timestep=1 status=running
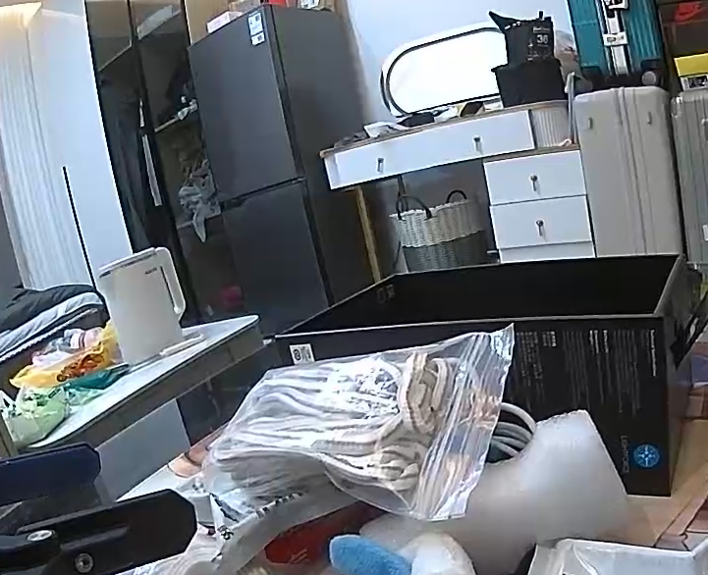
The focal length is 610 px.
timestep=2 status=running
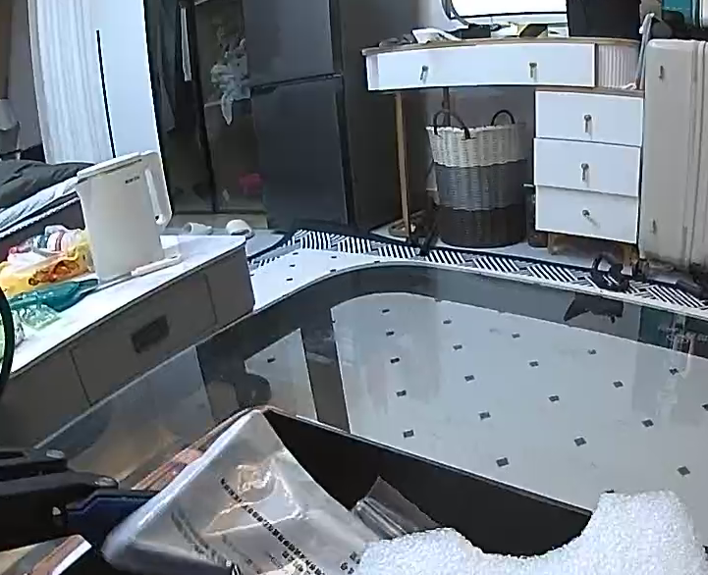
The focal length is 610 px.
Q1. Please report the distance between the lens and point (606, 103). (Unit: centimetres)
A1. 165 centimeters

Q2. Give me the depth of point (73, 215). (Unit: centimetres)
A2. 178 centimeters

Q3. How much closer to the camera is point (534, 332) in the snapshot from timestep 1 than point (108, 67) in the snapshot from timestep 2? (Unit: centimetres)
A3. 293 centimeters

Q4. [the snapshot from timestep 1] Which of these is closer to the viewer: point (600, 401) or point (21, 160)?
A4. Point (600, 401)

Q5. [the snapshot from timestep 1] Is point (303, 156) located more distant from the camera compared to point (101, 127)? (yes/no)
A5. No

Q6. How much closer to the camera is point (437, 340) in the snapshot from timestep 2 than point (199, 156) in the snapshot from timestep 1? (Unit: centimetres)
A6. 243 centimeters

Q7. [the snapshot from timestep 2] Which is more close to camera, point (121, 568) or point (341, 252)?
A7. Point (121, 568)

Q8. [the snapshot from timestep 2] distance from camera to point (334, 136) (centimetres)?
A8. 229 centimeters

